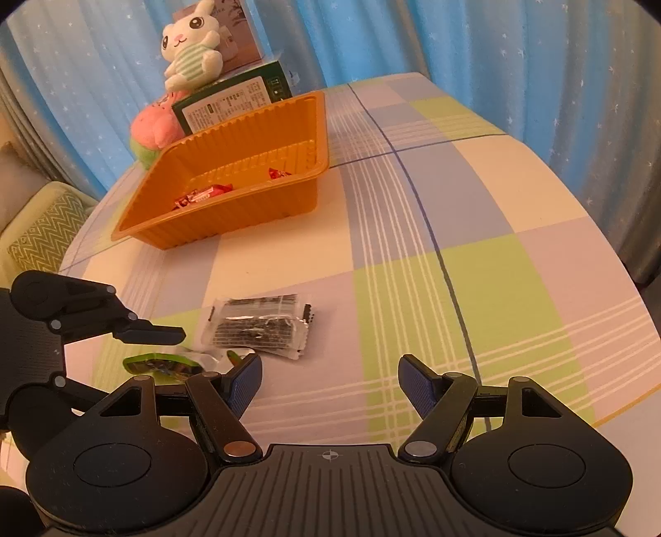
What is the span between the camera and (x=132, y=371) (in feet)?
0.70

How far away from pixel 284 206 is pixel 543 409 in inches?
11.20

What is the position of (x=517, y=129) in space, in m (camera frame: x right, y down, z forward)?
(0.498, -0.415, 0.630)

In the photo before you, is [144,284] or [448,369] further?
[144,284]

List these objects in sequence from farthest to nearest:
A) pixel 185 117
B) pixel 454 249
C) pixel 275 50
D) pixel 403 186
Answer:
pixel 275 50 > pixel 185 117 > pixel 403 186 > pixel 454 249

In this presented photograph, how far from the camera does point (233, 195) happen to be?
0.872 ft

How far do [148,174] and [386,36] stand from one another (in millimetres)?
623

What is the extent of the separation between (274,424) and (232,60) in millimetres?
634

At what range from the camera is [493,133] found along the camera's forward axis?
0.34 m

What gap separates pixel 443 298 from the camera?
8.55 inches

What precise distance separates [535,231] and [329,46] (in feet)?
2.33

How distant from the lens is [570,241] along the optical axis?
210 millimetres

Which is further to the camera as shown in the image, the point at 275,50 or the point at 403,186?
the point at 275,50

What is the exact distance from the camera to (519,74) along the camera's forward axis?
1.660 ft

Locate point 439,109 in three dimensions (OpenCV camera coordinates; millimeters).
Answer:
(173, -278, 409)

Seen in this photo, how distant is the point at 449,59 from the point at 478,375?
30.33 inches

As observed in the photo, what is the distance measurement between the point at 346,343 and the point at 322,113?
26.2 centimetres

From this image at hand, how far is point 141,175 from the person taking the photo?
588mm

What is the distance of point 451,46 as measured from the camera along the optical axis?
1.798 ft

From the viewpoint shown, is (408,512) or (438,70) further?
(438,70)

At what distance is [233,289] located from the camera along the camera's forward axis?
28.1 cm

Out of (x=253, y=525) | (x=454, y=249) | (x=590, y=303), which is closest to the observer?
(x=253, y=525)

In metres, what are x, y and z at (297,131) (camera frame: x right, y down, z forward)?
(-0.046, -0.219, 0.401)
